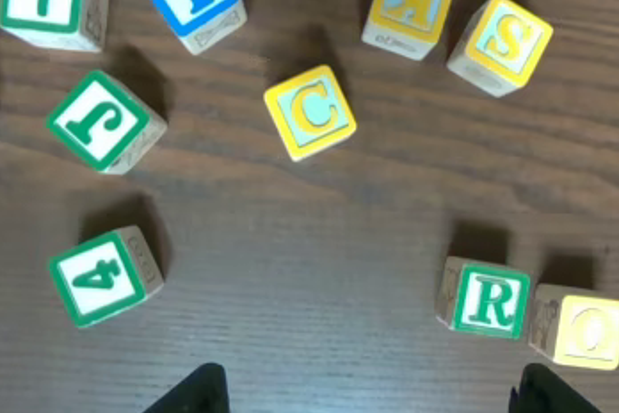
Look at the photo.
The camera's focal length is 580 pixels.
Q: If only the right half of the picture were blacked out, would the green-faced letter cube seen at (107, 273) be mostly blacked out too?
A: no
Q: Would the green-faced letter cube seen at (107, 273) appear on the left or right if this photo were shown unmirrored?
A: left
